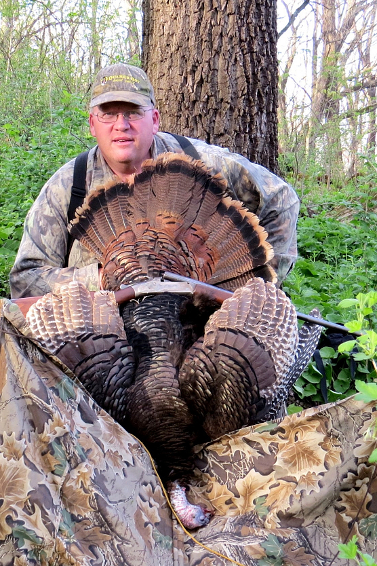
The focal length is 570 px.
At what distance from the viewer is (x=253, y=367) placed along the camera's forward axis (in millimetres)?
2531

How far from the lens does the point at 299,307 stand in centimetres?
399

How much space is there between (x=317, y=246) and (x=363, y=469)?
3526 mm

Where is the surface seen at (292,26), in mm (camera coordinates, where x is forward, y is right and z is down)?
(12445, 2288, -5641)

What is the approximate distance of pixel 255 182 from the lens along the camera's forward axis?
11.9ft

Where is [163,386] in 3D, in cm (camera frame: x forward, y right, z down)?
(250, -11, 46)

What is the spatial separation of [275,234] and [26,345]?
2.09m

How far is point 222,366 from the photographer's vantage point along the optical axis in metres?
2.49

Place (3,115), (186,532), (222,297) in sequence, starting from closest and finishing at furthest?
(186,532), (222,297), (3,115)

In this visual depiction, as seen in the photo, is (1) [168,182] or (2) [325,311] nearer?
(1) [168,182]

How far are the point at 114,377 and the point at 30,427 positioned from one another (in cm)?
58

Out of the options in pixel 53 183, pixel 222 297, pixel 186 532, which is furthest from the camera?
pixel 53 183

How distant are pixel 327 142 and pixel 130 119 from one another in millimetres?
5612

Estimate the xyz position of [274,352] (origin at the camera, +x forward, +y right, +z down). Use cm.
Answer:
(265, 40, 33)

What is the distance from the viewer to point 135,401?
2.48 metres

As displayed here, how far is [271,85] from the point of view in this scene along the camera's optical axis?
14.7ft

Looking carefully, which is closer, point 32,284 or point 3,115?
point 32,284

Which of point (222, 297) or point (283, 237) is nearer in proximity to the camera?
point (222, 297)

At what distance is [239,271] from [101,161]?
117 centimetres

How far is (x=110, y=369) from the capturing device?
252cm

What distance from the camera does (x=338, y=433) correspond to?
89.6 inches

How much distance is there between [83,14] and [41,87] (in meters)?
1.37

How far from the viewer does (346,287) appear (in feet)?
14.7
